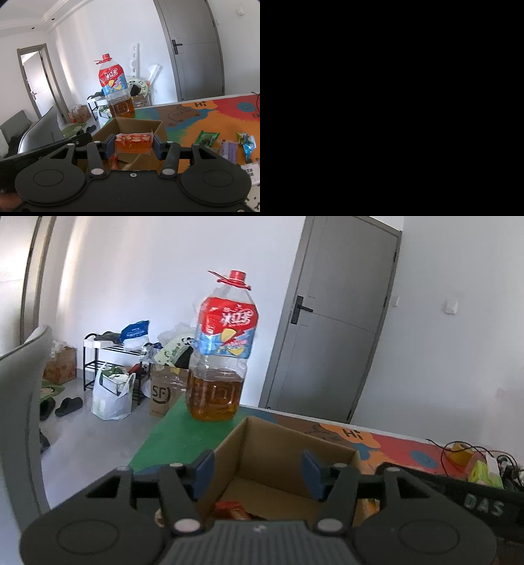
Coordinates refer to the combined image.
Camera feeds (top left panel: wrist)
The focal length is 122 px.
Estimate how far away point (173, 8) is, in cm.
129.3
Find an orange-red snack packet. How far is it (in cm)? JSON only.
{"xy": [133, 143], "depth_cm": 12.1}
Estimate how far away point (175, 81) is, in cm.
180.7
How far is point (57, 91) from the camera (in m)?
2.326
